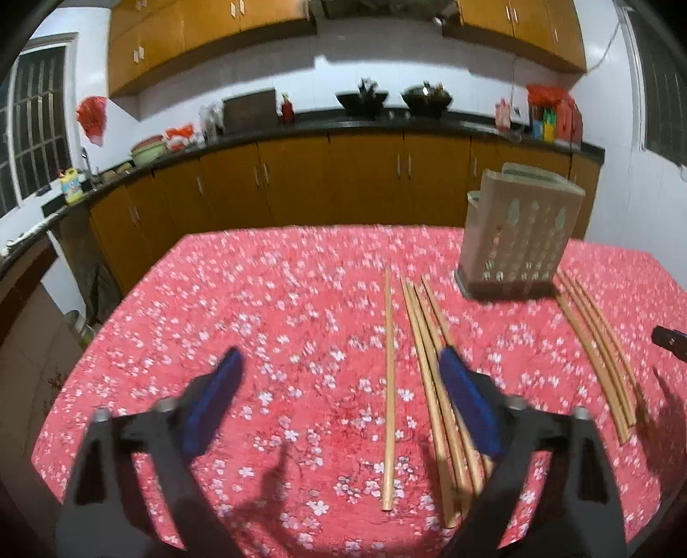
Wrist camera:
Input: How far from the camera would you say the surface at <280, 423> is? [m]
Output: It's about 0.175 m away.
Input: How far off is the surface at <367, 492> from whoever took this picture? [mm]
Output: About 129 mm from the camera.
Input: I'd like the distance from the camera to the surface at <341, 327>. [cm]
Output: Approximately 25.7 cm.
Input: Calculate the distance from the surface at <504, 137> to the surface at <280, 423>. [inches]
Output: Approximately 63.1 in.
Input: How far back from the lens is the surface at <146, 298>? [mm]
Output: The depth is 306 mm.
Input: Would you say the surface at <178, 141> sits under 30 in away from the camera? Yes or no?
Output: no
